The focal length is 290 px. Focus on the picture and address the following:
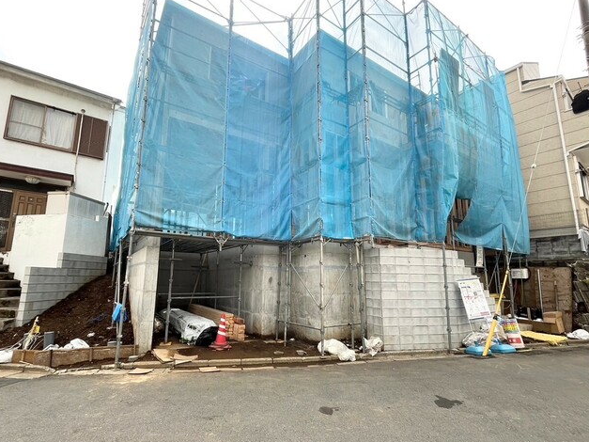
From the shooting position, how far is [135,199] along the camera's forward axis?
19.6 feet

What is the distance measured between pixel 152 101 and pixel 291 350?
6.76m

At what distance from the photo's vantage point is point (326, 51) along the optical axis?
831cm

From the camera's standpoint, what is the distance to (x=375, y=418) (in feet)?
12.0

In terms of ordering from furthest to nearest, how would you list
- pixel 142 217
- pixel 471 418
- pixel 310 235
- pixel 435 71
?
pixel 435 71 → pixel 310 235 → pixel 142 217 → pixel 471 418

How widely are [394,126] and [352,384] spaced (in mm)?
6952

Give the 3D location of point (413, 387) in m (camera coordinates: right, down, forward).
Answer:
(1.98, 2.80, 4.81)

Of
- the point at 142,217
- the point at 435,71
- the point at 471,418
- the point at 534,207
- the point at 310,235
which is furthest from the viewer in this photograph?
the point at 534,207

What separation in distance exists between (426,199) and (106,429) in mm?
8515

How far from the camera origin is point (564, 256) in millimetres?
11999

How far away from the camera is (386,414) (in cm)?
381

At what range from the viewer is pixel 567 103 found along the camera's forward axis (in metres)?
14.0

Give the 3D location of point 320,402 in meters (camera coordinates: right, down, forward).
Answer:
(0.37, 2.64, 4.09)

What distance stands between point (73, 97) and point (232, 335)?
1286 cm

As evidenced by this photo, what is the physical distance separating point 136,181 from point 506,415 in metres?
7.50

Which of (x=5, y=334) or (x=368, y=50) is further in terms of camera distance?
(x=368, y=50)

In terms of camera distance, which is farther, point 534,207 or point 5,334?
point 534,207

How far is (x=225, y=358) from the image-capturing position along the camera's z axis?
5991 mm

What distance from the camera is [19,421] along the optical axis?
3225 mm

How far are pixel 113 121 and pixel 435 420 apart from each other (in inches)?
630

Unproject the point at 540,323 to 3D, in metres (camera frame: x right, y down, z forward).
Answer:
(8.36, 3.50, 10.11)

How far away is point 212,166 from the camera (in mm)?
7127

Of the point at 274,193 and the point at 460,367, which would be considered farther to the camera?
the point at 274,193
